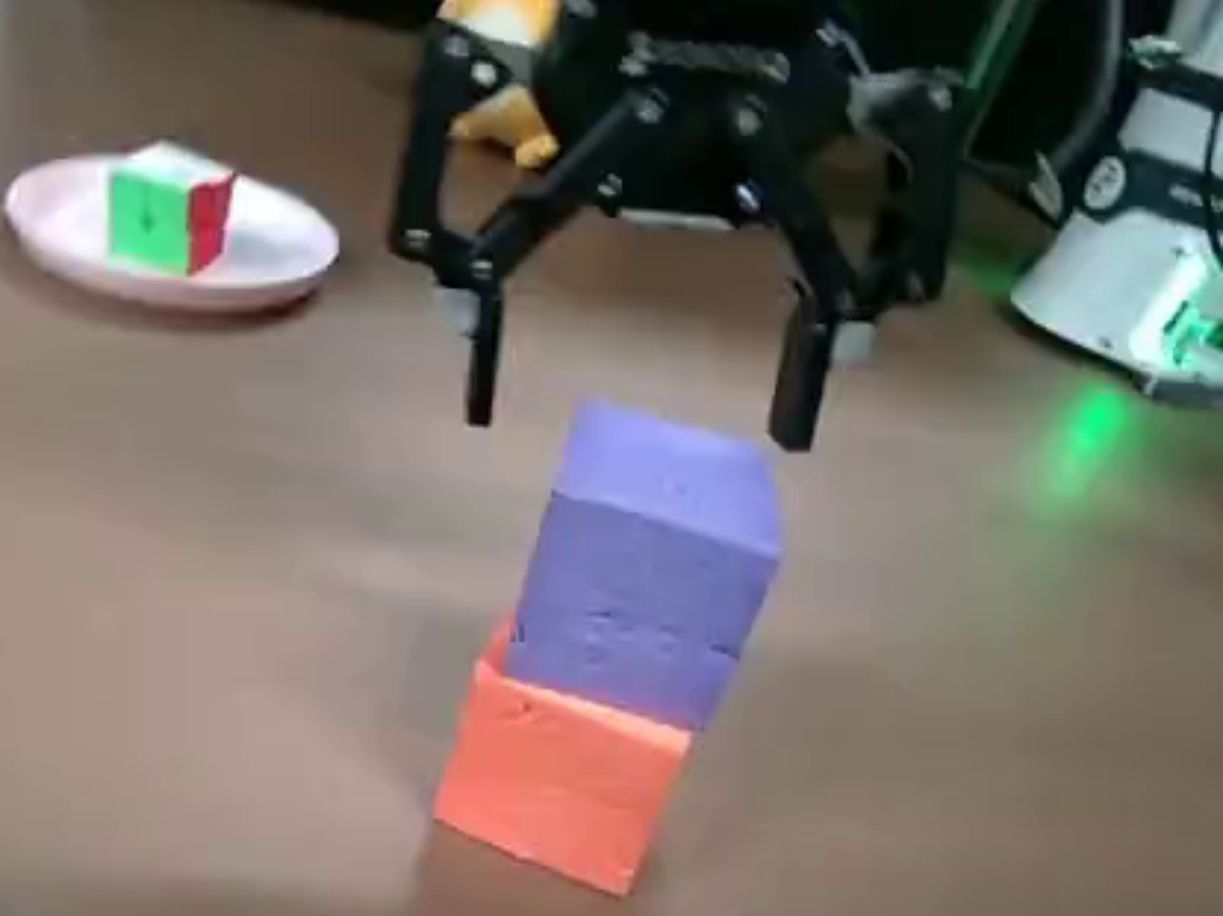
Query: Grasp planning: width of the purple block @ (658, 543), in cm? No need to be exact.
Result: 6 cm
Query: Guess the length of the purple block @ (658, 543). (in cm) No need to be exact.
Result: 8 cm
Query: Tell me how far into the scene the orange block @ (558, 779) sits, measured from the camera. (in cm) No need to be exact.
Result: 33 cm
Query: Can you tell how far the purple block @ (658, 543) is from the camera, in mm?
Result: 286 mm
